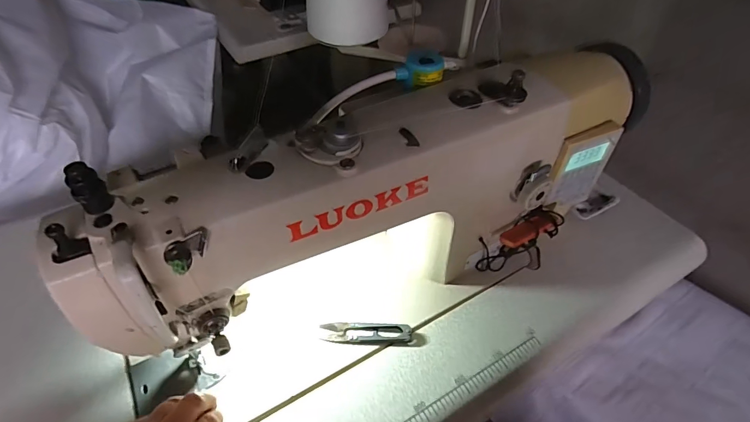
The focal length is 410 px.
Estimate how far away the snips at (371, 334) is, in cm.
45.0
